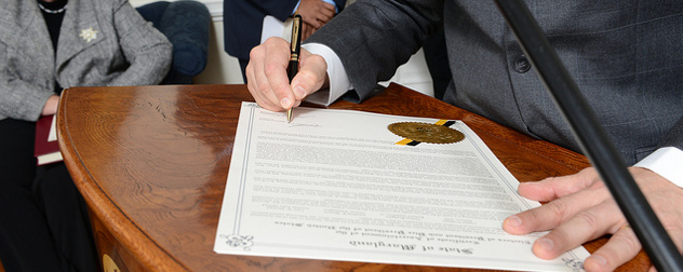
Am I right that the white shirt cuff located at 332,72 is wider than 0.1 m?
No
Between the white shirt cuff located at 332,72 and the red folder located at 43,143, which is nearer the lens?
The white shirt cuff.
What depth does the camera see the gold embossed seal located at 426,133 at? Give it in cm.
It's roughly 72.3 cm from the lens.
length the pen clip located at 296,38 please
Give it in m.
I make the pen clip located at 296,38 about 0.052 m.
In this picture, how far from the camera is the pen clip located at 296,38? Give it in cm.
77.4 cm or so.
